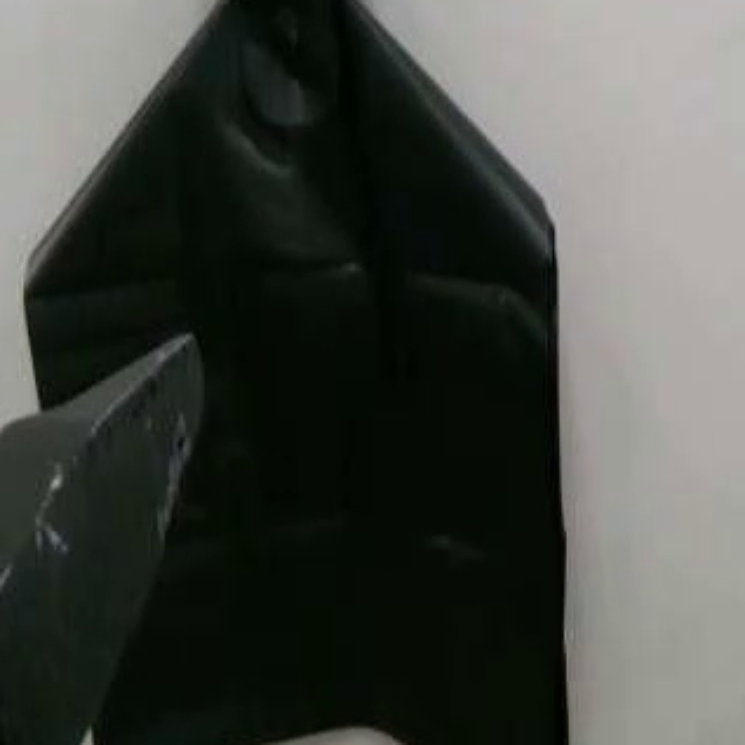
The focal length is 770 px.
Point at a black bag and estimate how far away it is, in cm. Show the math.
Position in the image: (299, 207)
Edges: (27, 313), (555, 299)
Size in pixels = √((555 − 27)² + (313 − 299)²) = 528 px
Real size ≈ 28.6 cm
Distance from the camera = focal length × real size ÷ size in pixels = 770 × 28.6 ÷ 528 = 41.7 cm
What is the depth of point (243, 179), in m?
0.421
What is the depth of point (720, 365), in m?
0.441
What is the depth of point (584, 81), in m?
0.419
